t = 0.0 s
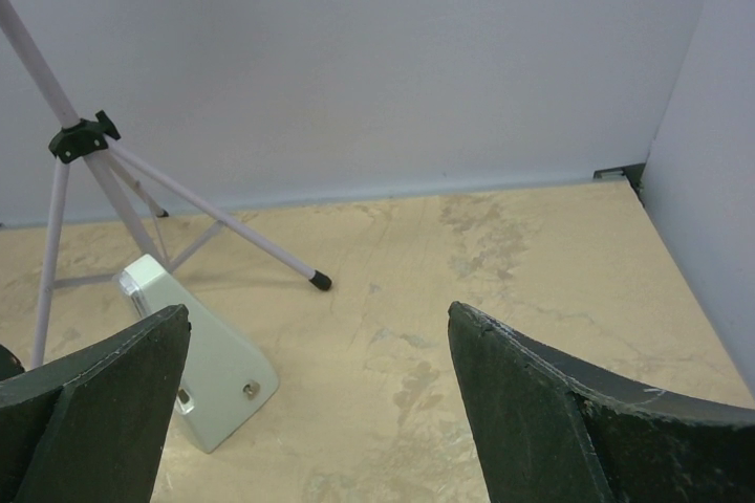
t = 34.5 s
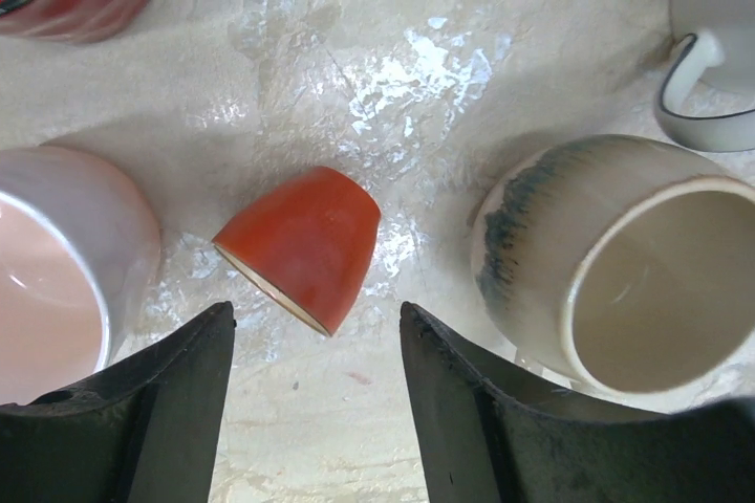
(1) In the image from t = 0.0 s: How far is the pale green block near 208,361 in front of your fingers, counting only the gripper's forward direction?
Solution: 13.3 cm along the approach axis.
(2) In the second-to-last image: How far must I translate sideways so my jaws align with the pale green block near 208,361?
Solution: Close to 10.0 cm to the left.
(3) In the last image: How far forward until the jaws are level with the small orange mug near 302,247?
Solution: The small orange mug near 302,247: 3.7 cm.
